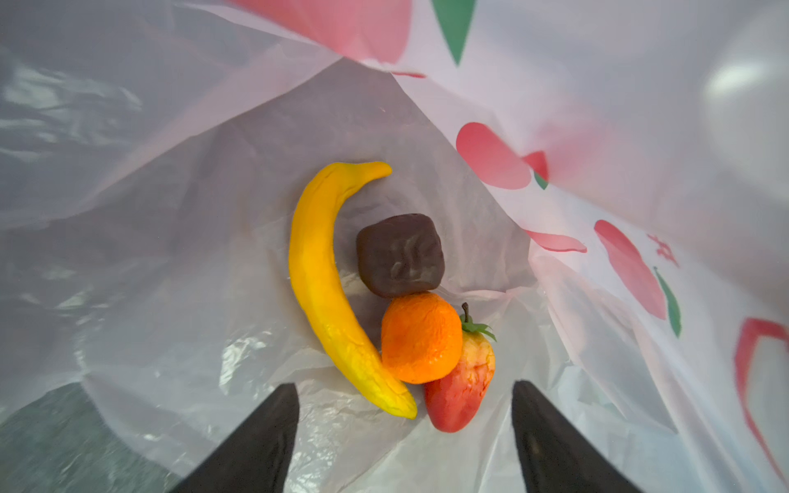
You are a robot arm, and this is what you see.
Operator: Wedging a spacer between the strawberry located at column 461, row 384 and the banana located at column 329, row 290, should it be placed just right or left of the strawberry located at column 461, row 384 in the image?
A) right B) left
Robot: B
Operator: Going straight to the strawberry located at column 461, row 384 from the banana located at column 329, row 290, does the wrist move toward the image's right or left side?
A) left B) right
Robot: B
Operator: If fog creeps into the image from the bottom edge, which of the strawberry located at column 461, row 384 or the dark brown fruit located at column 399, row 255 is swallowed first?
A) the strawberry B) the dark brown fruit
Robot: A
